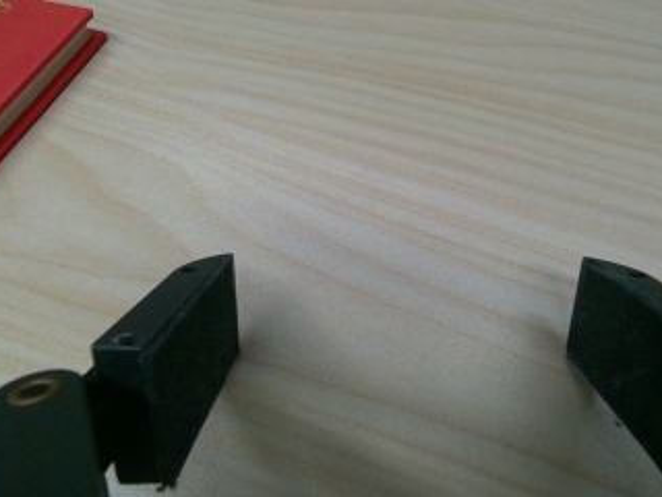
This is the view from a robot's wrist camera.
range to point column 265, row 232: 12 cm.
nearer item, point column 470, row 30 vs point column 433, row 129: Point column 433, row 129.
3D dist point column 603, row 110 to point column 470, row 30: 5 cm.
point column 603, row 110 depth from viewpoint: 13 cm.
